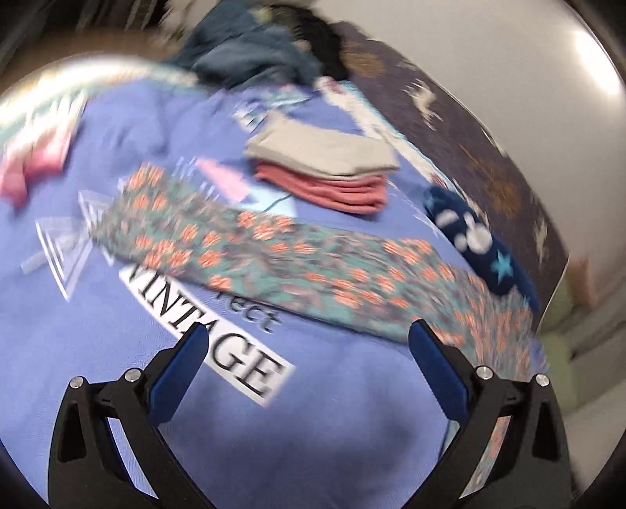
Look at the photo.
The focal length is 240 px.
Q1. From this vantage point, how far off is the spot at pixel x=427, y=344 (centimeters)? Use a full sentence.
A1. From the lens, the spot at pixel x=427, y=344 is about 8.9 centimetres away.

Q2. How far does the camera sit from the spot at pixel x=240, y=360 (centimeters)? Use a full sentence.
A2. From the lens, the spot at pixel x=240, y=360 is about 12.2 centimetres away.

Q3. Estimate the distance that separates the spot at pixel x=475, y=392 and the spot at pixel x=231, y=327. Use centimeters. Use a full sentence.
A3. Measured point to point, the spot at pixel x=475, y=392 and the spot at pixel x=231, y=327 are 13.2 centimetres apart.

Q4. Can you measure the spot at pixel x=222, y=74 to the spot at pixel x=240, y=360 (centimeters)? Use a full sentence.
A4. distance from the spot at pixel x=222, y=74 to the spot at pixel x=240, y=360 is roughly 61.4 centimetres

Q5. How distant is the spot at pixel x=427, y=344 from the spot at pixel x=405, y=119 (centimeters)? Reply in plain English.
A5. Straight-line distance, the spot at pixel x=405, y=119 to the spot at pixel x=427, y=344: 105.2 centimetres.

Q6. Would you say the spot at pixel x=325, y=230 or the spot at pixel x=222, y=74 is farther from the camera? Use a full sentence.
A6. Of the two, the spot at pixel x=325, y=230 and the spot at pixel x=222, y=74, the farther is the spot at pixel x=222, y=74.

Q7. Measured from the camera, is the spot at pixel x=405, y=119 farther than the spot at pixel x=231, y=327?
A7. Yes

